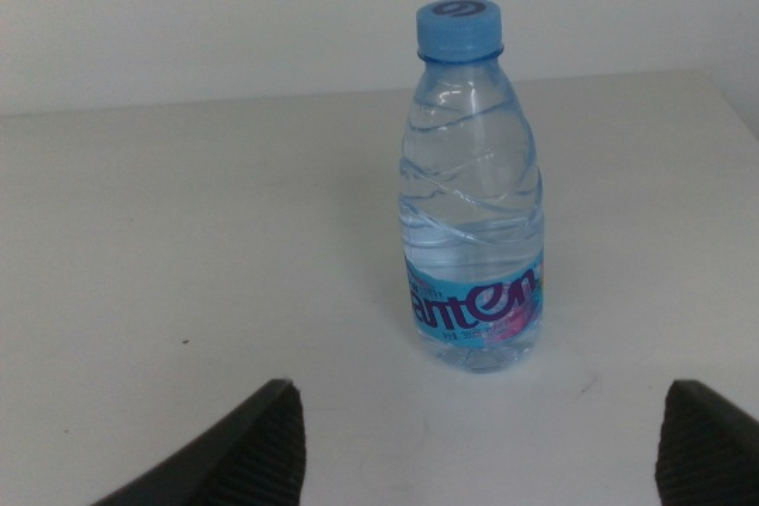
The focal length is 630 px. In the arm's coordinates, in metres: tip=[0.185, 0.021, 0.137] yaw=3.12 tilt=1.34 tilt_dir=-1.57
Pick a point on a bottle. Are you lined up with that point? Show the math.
Bottle: at (470, 173)
Going straight down, the gripper lands: below the picture
Error right in the picture ≈ -0.001 m
Error up in the picture ≈ 0.147 m
Picture right, in the arm's axes = (cos(yaw), sin(yaw)) = (cos(3.12), sin(3.12)) = (-1.000, 0.022)
Picture up, in the arm's axes = (-sin(yaw), cos(yaw)) = (-0.022, -1.000)
Move = error right × picture right + error up × picture up = -0.001 × (-1.000, 0.022) + 0.147 × (-0.022, -1.000) = (-0.002, -0.147) m
Goal = tip + move = (0.185, 0.021) + (-0.002, -0.147) = (0.183, -0.126) m
Length of the move = √((-0.002)² + (-0.147)²) = 0.147 m
Lined up (within 0.02 m)? 0.147 ≥ 0.02, so no
